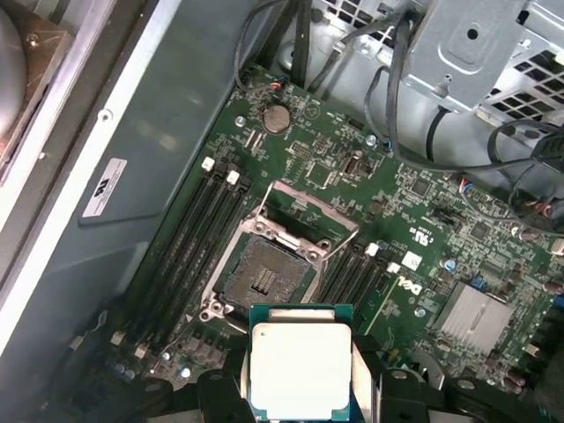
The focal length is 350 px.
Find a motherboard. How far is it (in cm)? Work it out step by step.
Pixel: (296, 207)
Edges: (169, 211), (522, 391)
Span in pixels = √((522 − 169)² + (391 − 211)²) = 396 px
Physical span ≈ 31.2 cm
Distance from the camera = focal length × physical span ÷ span in pixels = 350 × 31.2 ÷ 396 = 27.6 cm
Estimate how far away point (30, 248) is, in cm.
12.1
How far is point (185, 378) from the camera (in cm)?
27.9
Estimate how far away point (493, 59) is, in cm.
18.6
